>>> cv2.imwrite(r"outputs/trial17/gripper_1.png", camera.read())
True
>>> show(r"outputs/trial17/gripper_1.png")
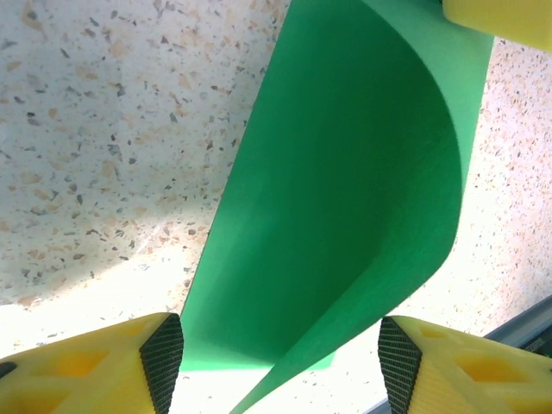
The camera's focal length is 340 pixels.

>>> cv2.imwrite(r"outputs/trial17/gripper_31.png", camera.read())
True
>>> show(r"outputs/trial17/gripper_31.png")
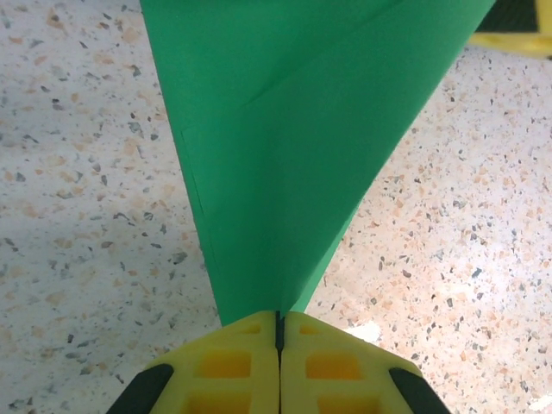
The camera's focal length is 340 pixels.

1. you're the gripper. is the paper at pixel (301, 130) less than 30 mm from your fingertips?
nope
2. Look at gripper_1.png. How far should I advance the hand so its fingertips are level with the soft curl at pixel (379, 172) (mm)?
That'd be 69 mm.
